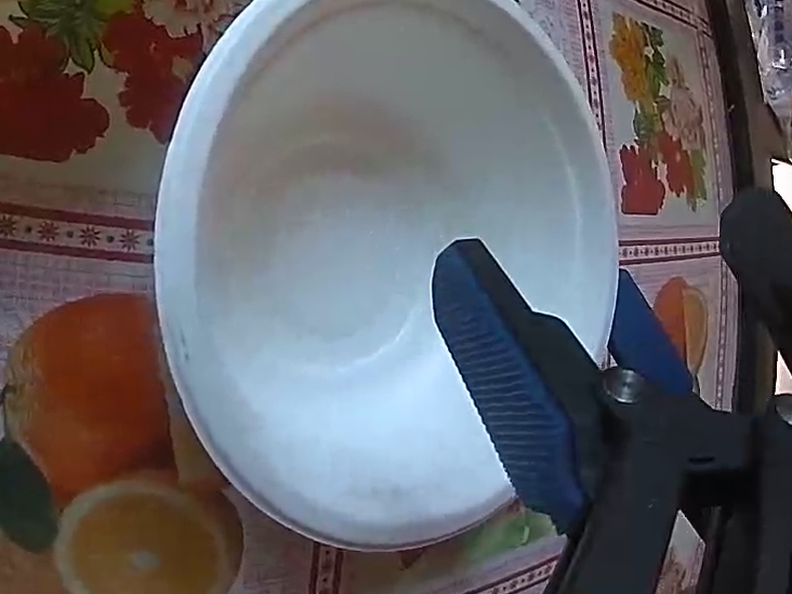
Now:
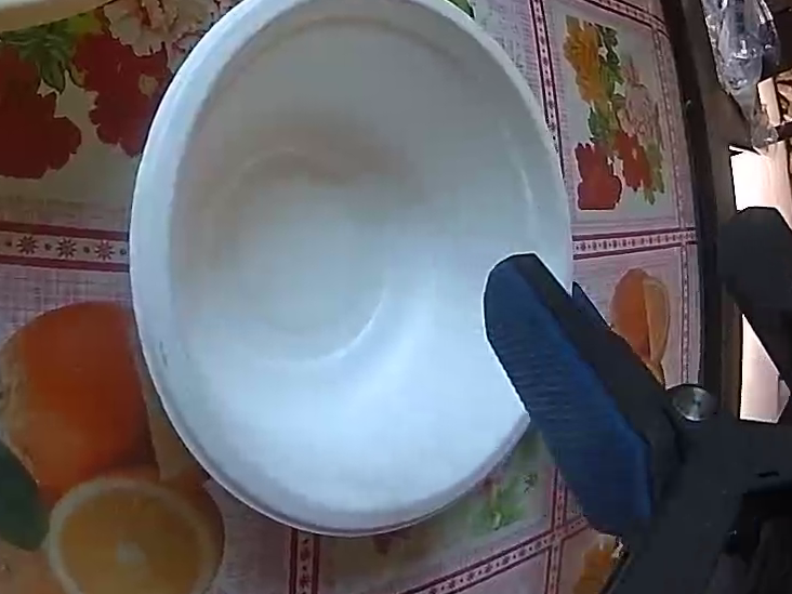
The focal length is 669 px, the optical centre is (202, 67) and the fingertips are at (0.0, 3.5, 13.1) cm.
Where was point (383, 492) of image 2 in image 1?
[406, 506]
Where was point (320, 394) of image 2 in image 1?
[348, 399]
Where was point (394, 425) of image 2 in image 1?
[422, 435]
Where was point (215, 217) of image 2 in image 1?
[246, 208]
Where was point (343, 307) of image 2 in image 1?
[376, 308]
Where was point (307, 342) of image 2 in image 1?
[338, 344]
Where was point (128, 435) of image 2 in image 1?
[147, 436]
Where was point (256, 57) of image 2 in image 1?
[294, 39]
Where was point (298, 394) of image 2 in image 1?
[324, 398]
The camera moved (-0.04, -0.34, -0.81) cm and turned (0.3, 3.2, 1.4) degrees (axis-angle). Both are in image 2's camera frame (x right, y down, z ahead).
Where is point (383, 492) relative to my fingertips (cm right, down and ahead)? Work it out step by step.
Same point in image 1: (406, 506)
Lens distortion: too large to triangulate
Depth by eye ≈ 12.0 cm
Right of the camera ≈ 3.9 cm
Down from the camera ≈ 9.2 cm
From the fingertips = (right, down, depth) − fingertips = (3.9, 9.2, 12.0) − (0.0, 3.5, 13.1) = (3.9, 5.7, -1.1) cm
Is that point where the fingertips would close? no
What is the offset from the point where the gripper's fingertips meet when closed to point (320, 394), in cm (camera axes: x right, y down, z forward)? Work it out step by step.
Same point in image 1: (348, 399)
Lens distortion: too large to triangulate
Depth by eye ≈ 15.1 cm
Right of the camera ≈ 3.0 cm
Down from the camera ≈ 8.2 cm
From the fingertips = (right, down, depth) − fingertips = (3.0, 8.2, 15.1) − (0.0, 3.5, 13.1) = (3.0, 4.7, 2.0) cm
Is that point where the fingertips would close? no
